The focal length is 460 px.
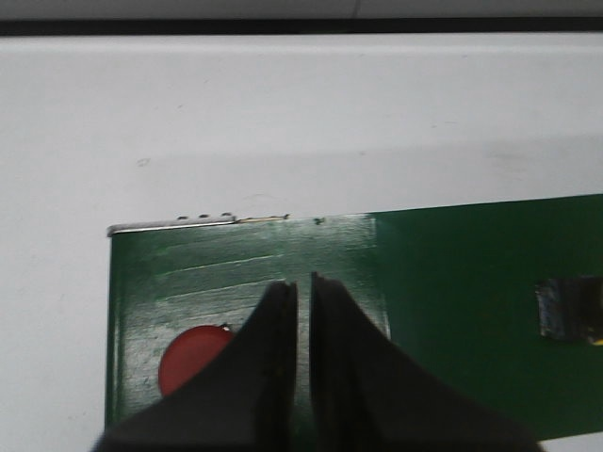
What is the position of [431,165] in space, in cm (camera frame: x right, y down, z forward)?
(10.8, -3.3, 38.7)

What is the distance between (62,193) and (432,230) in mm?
277

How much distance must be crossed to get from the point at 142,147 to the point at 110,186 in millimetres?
40

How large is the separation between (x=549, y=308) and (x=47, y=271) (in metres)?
0.34

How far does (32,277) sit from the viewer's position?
1.116 feet

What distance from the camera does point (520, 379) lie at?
0.28 metres

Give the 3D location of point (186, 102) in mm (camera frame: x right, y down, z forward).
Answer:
(-98, -87, 390)

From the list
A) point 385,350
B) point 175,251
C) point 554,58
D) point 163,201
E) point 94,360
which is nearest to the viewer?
point 385,350

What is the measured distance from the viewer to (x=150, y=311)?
273mm

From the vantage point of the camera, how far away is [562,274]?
0.30 meters

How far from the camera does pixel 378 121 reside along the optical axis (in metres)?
0.40

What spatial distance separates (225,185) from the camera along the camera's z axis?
37.0 cm

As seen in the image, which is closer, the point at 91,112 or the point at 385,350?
the point at 385,350

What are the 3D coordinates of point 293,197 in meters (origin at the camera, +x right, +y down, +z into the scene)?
(-0.007, -0.006, 0.370)

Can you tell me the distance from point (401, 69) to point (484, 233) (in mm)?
182

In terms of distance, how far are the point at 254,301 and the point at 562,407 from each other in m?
0.19

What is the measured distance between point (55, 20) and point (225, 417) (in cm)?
43.6

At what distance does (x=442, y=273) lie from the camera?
29.3 centimetres

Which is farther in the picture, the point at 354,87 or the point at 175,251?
the point at 354,87

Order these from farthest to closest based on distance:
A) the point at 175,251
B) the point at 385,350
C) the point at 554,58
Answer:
1. the point at 554,58
2. the point at 175,251
3. the point at 385,350

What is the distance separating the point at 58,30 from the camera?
401 millimetres

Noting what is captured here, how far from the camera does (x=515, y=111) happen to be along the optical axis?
40.9 cm
